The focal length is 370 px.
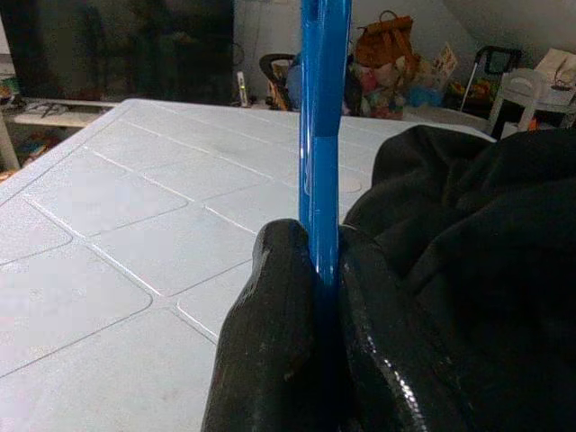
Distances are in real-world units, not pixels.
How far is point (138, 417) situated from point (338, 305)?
168 mm

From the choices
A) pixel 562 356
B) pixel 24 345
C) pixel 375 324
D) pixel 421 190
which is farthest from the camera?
pixel 421 190

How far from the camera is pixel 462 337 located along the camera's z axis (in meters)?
0.15

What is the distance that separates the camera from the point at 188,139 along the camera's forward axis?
0.57m

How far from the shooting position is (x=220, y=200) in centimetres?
40.3

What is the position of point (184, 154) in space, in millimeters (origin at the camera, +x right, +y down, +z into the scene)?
(-151, -85, 516)

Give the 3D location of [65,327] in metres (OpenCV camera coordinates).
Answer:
(-0.143, 0.072, 0.230)

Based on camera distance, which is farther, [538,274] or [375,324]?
[538,274]

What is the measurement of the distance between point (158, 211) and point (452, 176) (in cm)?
27.3

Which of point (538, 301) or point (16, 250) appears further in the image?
point (16, 250)

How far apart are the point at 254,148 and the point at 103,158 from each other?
0.21 meters

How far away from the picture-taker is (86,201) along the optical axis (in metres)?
0.38

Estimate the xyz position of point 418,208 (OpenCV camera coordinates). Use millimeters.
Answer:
(90, -4, 256)

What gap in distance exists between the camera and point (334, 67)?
8.2cm

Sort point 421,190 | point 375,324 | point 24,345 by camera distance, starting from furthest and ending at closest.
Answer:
1. point 421,190
2. point 24,345
3. point 375,324

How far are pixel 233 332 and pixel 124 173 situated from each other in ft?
1.41

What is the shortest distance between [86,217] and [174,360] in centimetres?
20.0

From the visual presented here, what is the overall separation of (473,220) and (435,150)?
134 millimetres

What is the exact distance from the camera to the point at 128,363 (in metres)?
0.21

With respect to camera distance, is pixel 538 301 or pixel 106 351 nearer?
pixel 538 301

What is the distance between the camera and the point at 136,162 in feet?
1.56

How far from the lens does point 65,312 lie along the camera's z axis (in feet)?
0.79

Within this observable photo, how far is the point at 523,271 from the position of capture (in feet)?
0.54
